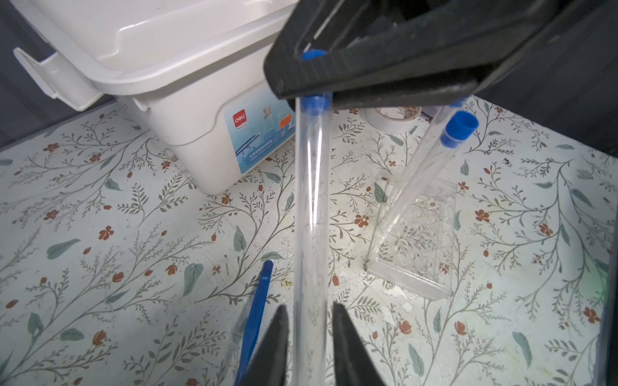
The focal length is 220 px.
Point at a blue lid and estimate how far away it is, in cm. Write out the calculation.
Location: (462, 125)
Edge pixels: (451, 118), (472, 133)
Size in the image = sqrt((472 - 451)^2 + (133 - 118)^2) = 26 px
Physical size: about 1.6 cm
Depth = focal length * physical size / size in the image = 220 * 1.6 / 26 = 13.5 cm
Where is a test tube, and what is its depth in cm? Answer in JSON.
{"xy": [312, 106], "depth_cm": 8.9}
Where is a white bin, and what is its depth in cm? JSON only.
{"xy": [151, 55], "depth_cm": 30.6}
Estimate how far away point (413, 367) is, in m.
0.204
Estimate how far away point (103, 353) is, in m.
0.202
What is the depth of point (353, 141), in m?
0.356
